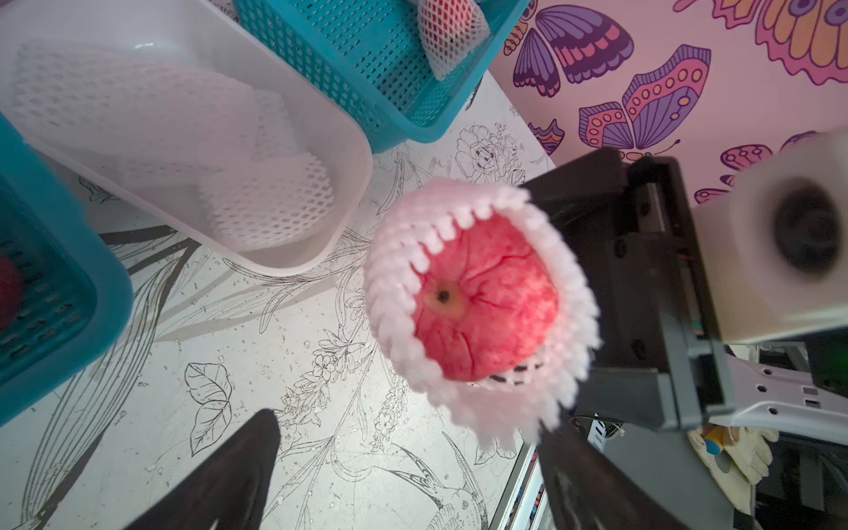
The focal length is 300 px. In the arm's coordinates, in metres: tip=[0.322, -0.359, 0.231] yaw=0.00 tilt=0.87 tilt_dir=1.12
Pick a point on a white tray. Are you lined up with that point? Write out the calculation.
White tray: at (357, 183)
Where the gripper would land, going straight down: (304, 379)
Offset right in the image ≈ 0.021 m
Offset up in the image ≈ 0.165 m
Image right, in the arm's axes = (cos(yaw), sin(yaw)) = (cos(0.00), sin(0.00)) = (1.000, 0.000)
Image up, in the arm's axes = (-sin(yaw), cos(yaw)) = (0.000, 1.000)
Move = offset right × image right + offset up × image up = 0.021 × (1.000, 0.000) + 0.165 × (0.000, 1.000) = (0.021, 0.165) m
Target = tip + move = (0.322, -0.359) + (0.021, 0.165) = (0.343, -0.194) m
Distance to move = √(0.021² + 0.165²) = 0.166 m
Lined up (within 0.02 m)? 0.166 ≥ 0.02, so no
